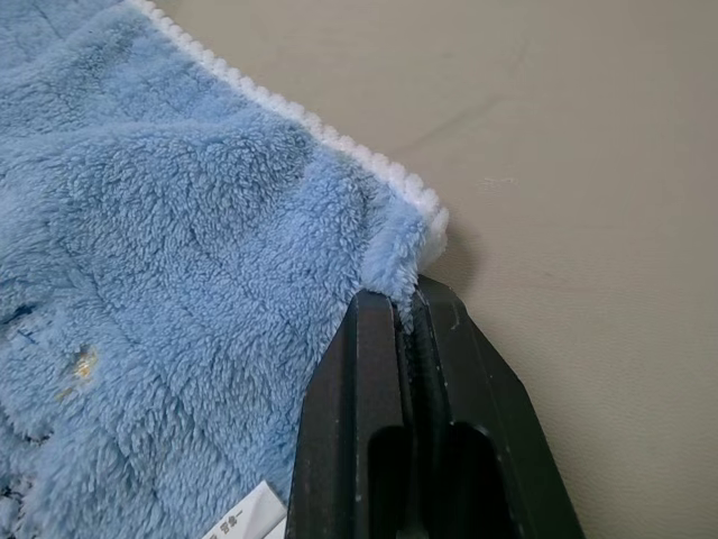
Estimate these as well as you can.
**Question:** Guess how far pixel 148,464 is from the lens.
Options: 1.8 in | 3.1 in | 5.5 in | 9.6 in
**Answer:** 3.1 in

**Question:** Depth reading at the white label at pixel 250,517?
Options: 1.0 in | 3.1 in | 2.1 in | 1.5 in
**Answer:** 3.1 in

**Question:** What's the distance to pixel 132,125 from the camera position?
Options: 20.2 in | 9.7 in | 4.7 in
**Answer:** 4.7 in

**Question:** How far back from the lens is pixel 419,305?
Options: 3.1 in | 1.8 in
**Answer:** 3.1 in

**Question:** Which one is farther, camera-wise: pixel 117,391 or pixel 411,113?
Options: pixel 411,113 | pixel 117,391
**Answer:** pixel 411,113

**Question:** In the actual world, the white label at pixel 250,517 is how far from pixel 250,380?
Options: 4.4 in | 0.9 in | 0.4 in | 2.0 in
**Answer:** 0.9 in

